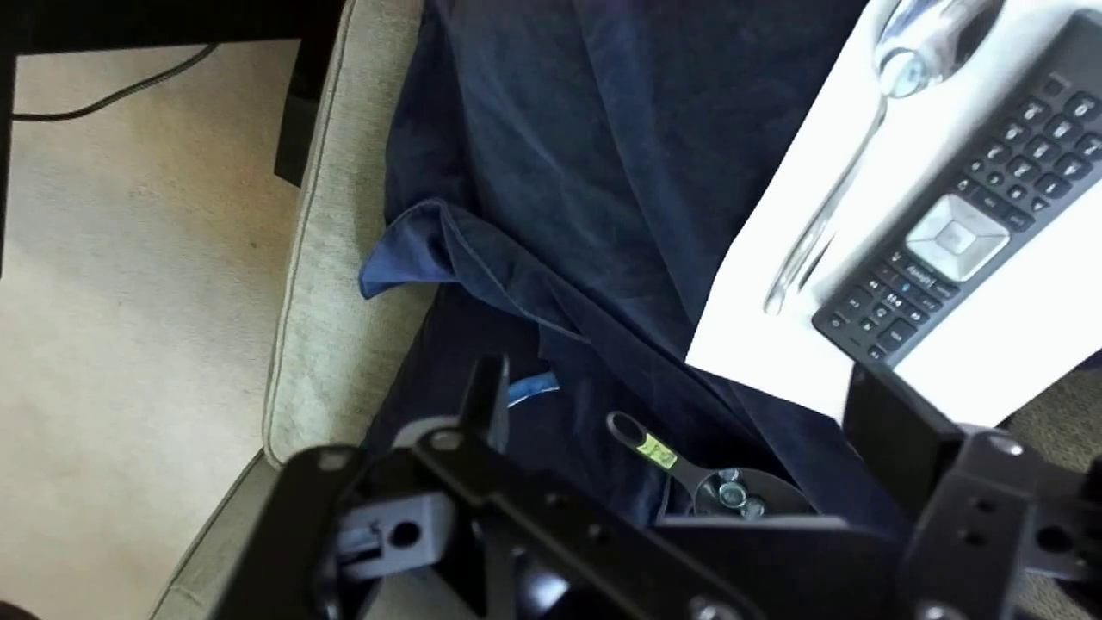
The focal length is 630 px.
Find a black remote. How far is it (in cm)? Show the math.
Pixel: (1023, 169)
Edge pixels: (950, 164), (1033, 235)
Apparent size = sqrt((1033 - 950)**2 + (235 - 164)**2) = 109 px
Actual size ~ 4.7 cm
Distance from the camera = focal length * actual size / apparent size = 630 * 4.7 / 109 = 27.2 cm
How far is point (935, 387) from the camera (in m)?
0.358
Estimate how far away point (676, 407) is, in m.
0.455
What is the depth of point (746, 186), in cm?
35.0
